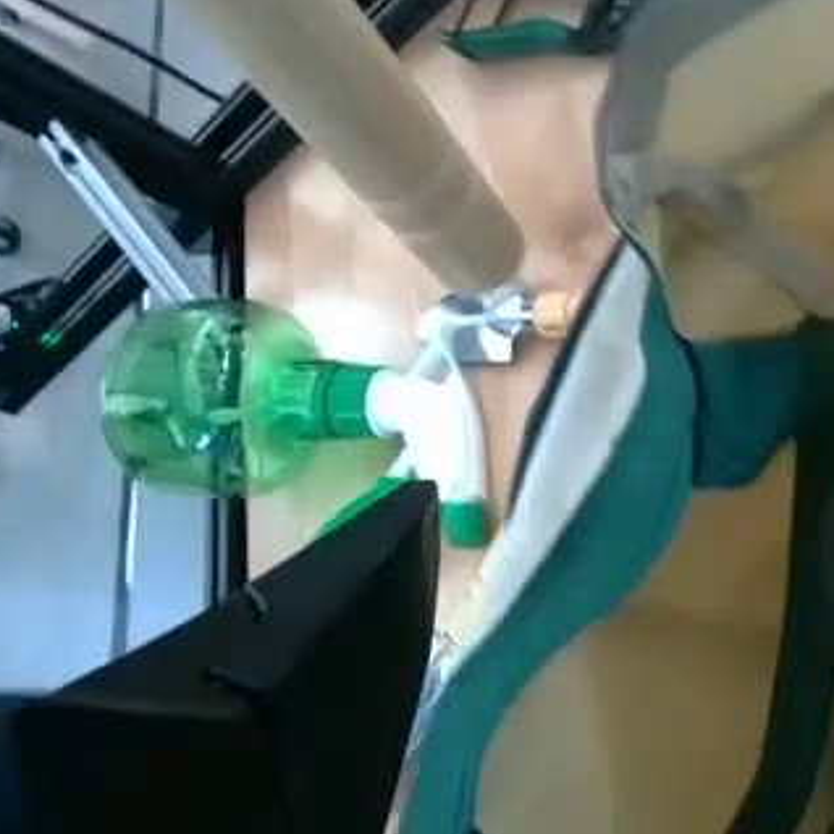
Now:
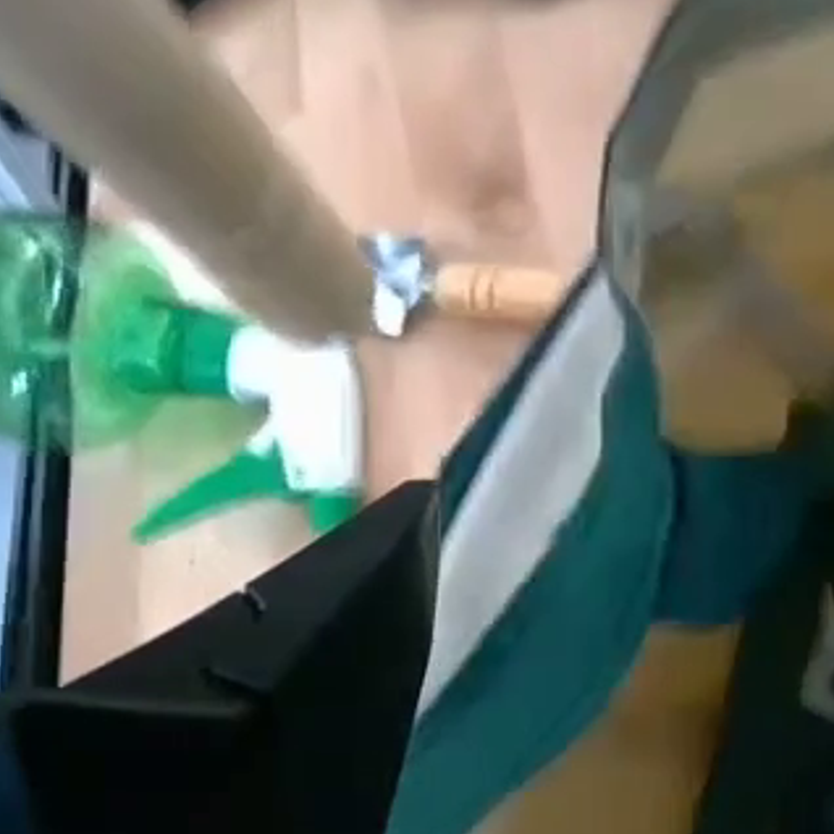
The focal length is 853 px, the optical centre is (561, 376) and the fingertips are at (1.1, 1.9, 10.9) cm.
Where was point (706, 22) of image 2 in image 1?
[652, 27]
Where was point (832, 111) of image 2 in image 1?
[783, 86]
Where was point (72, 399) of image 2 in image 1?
[244, 455]
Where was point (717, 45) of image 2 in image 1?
[669, 47]
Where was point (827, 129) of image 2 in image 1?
[786, 104]
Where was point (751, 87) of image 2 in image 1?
[711, 74]
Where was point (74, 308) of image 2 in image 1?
[240, 376]
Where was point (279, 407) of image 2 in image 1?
[411, 438]
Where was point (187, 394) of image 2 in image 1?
[336, 437]
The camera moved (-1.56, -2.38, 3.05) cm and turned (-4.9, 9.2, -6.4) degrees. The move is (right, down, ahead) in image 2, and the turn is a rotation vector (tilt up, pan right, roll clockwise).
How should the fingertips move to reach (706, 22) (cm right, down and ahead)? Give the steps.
Match in image 1: (652, 27)
Lens distortion: small
Without the rotation = (652, 27) rotated by (4.9, -9.2, 6.4) degrees = (559, -53)
Disparity in x = 559 - 706 = -147 px
Pixels from centre = 559 - 561 = -2 px
Depth = (focal length × move right - pixels from centre × move ahead) / disparity = (853 × (-1.56) - (-2) × 3.05) / (-147) = (-1330.68 - (-6.1)) / (-147) = -1324.58 / (-147) = 9.0 cm
Right of the camera = (x - centre x) × depth / focal length = (706 - 561) × 9.0 / 853 = 1.5 cm
Down from the camera = (y - centre y) × depth / focal length = (22 - 376) × 9.0 / 853 = -3.7 cm
From the fingertips = (right, down, depth) - fingertips = (1.5, -3.7, 9.0) - (1.1, 1.9, 10.9) = (0.4, -5.6, -1.9) cm
Between the fingers? no
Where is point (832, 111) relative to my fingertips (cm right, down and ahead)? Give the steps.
Match in image 1: (783, 86)
Lens distortion: small
Without the rotation = (783, 86) rotated by (4.9, -9.2, 6.4) degrees = (681, 32)
Disparity in x = 681 - 832 = -151 px
Pixels from centre = 681 - 561 = 120 px
Depth = (focal length × move right - pixels from centre × move ahead) / disparity = (853 × (-1.56) - 120 × 3.05) / (-151) = (-1330.68 - 366) / (-151) = -1696.68 / (-151) = 11.2 cm
Right of the camera = (x - centre x) × depth / focal length = (832 - 561) × 11.2 / 853 = 3.6 cm
Down from the camera = (y - centre y) × depth / focal length = (111 - 376) × 11.2 / 853 = -3.5 cm
From the fingertips = (right, down, depth) - fingertips = (3.6, -3.5, 11.2) - (1.1, 1.9, 10.9) = (2.5, -5.4, 0.3) cm
Between the fingers? no
